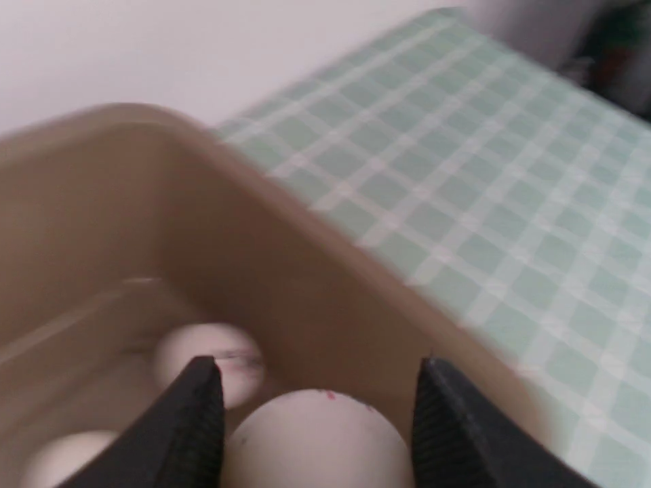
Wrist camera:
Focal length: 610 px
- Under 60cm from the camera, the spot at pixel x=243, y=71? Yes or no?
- yes
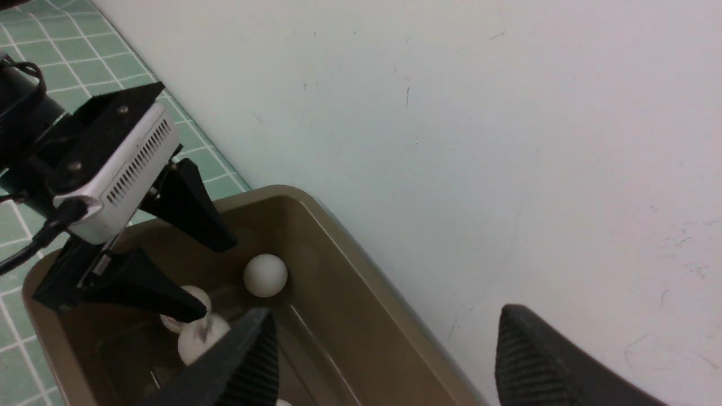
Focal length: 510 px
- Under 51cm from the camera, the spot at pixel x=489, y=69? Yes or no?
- yes
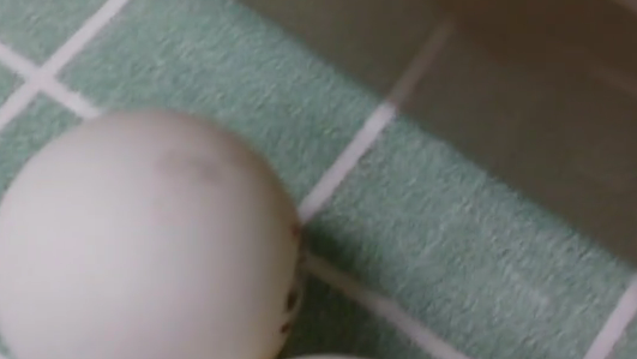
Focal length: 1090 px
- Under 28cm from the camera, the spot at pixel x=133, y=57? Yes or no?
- yes
